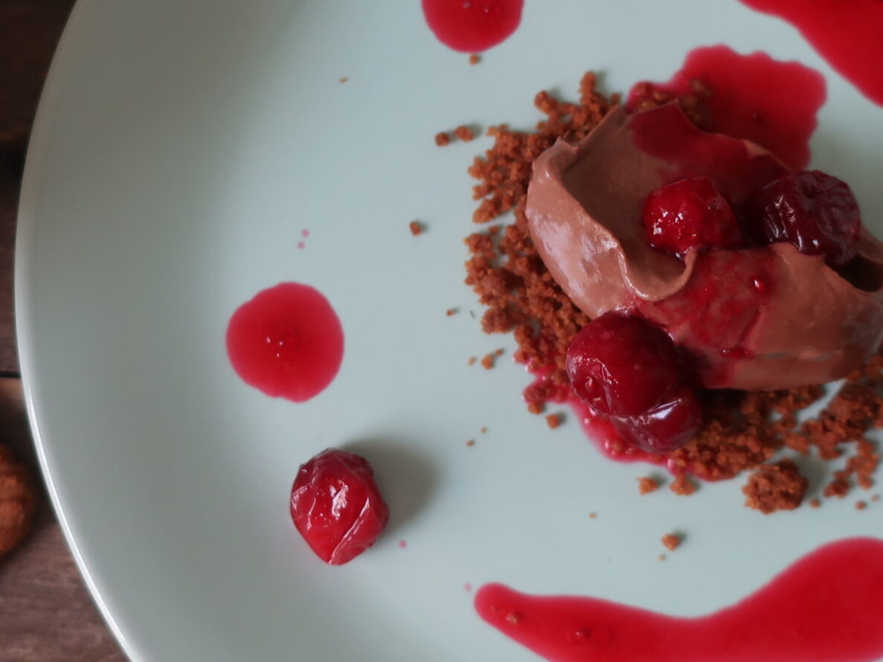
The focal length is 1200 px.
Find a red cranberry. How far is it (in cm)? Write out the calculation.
Pixel: (635, 381)
Edges: (585, 324), (686, 440)
Size in the image = √((686 − 585)² + (440 − 324)²) = 154 px
True size ≈ 2.1 cm
Depth = focal length × true size / size in the image = 1200 × 2.1 / 154 = 16.4 cm
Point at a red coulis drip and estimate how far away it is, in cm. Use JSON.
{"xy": [734, 637], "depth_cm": 17.3}
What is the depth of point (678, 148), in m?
0.175
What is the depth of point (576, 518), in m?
0.177
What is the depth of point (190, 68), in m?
0.181
